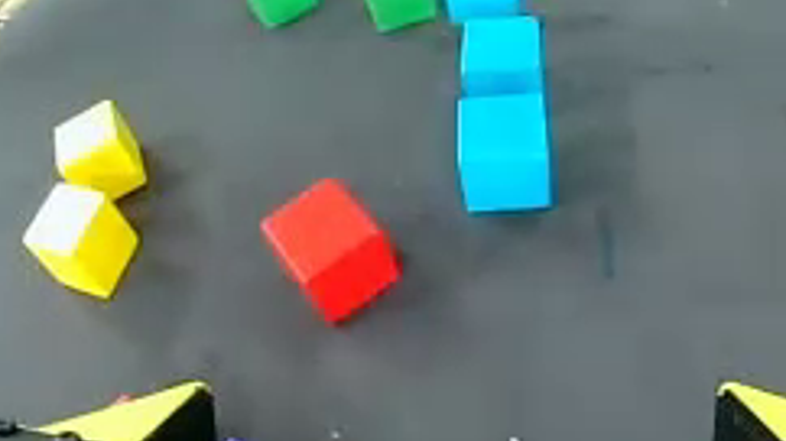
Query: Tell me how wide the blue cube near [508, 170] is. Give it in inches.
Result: Close to 1.1 inches.
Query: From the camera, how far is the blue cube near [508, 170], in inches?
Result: That's 9.1 inches.
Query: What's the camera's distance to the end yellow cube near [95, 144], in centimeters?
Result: I'd estimate 25.1 centimeters.
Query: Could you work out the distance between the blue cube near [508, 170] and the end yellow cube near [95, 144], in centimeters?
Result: I get 17.0 centimeters.
